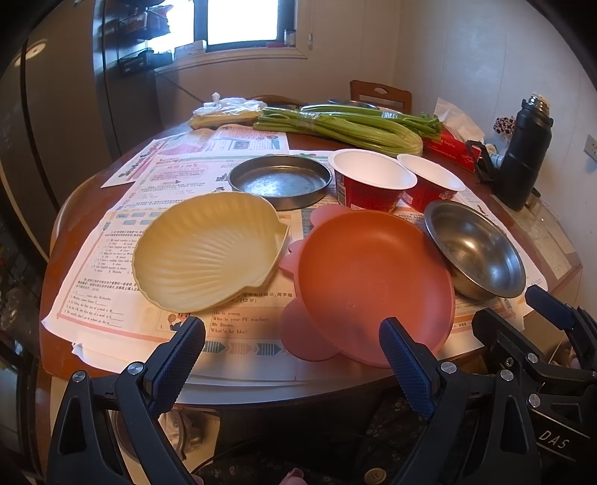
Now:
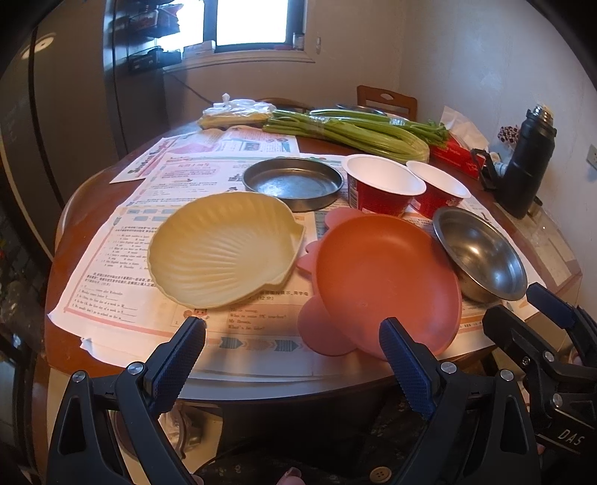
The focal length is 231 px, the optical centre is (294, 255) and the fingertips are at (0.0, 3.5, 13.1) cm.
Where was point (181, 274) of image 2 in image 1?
[165, 278]
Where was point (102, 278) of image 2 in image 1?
[92, 284]
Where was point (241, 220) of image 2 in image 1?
[226, 221]
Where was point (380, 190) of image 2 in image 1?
[368, 185]
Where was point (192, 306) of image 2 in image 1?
[175, 311]
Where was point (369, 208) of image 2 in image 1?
[358, 204]
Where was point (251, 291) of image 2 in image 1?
[232, 294]
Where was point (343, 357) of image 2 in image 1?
[325, 362]
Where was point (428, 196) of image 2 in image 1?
[420, 189]
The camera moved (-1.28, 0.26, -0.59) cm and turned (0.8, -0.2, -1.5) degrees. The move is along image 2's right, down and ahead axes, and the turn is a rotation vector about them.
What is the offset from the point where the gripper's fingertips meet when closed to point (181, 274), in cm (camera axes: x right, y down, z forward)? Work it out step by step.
Same point in image 1: (165, 278)
Lens distortion: too large to triangulate
Depth ≈ 19.7 cm
Right of the camera ≈ -10.6 cm
Down from the camera ≈ 1.8 cm
From the fingertips = (right, down, depth) - fingertips = (-10.6, 1.8, 19.7) - (0.0, 3.5, 13.1) = (-10.6, -1.7, 6.6) cm
Would closing now pinch that exact spot? no
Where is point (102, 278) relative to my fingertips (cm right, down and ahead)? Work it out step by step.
Same point in image 1: (92, 284)
Lens distortion: too large to triangulate
Depth ≈ 18.7 cm
Right of the camera ≈ -21.1 cm
Down from the camera ≈ 2.6 cm
From the fingertips = (right, down, depth) - fingertips = (-21.1, 2.6, 18.7) - (0.0, 3.5, 13.1) = (-21.1, -0.9, 5.6) cm
Would closing now pinch that exact spot? no
